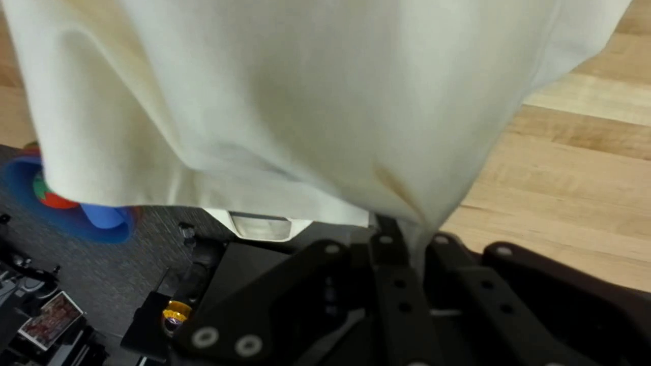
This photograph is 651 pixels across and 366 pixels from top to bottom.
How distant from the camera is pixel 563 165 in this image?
0.898ft

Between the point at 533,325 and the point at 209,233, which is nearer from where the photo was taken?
the point at 533,325

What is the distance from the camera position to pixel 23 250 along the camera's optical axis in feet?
12.51

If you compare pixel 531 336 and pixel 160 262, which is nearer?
pixel 531 336

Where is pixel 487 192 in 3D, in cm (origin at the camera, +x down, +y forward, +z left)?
(0.8, 31.2, -13.6)

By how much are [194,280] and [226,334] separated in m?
2.58

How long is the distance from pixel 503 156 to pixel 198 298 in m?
2.36

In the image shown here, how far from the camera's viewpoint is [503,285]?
0.10 m

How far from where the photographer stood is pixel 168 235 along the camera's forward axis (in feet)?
9.14

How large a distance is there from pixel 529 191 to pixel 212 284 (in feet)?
7.37

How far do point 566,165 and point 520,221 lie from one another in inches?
2.85

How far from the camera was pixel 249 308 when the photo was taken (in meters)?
0.09

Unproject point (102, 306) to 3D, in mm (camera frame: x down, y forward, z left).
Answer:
(1512, 4579, 2738)

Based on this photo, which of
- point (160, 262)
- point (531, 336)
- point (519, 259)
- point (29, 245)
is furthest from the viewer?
point (29, 245)

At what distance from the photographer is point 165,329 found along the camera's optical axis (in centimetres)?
235.7

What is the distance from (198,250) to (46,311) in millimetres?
3252

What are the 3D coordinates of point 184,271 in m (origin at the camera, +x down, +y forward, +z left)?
(0.755, 3.181, 1.205)

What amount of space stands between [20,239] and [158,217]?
79.59 inches

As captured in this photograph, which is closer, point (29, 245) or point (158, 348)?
point (158, 348)

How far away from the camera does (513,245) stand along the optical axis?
0.397 ft

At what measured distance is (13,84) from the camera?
1.125 ft

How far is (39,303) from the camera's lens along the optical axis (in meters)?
4.34

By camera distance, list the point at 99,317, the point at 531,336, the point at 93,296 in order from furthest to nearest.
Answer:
the point at 99,317 → the point at 93,296 → the point at 531,336
